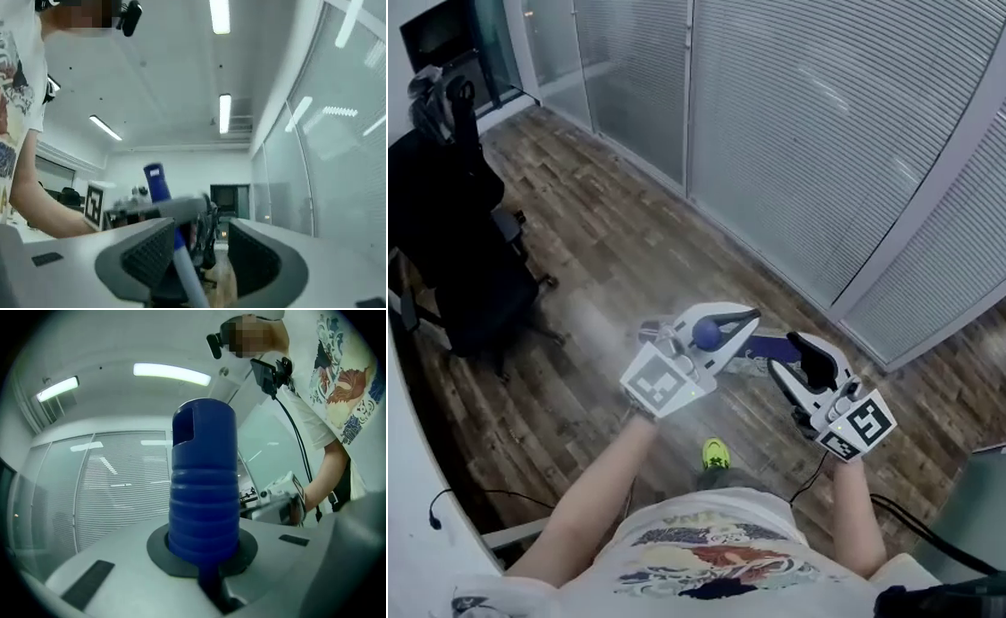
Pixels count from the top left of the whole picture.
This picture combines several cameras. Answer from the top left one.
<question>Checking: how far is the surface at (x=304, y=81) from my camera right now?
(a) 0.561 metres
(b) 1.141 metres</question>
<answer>b</answer>
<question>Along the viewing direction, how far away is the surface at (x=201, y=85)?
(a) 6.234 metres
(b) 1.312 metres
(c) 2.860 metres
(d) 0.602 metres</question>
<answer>c</answer>
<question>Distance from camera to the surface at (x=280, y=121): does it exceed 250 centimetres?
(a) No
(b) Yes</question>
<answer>a</answer>
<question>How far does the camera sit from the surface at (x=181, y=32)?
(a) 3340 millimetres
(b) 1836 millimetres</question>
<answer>b</answer>
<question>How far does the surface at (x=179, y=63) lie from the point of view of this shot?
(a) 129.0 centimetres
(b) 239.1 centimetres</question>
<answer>b</answer>
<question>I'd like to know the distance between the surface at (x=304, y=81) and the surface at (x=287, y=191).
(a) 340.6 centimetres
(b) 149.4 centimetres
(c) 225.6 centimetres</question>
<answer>b</answer>
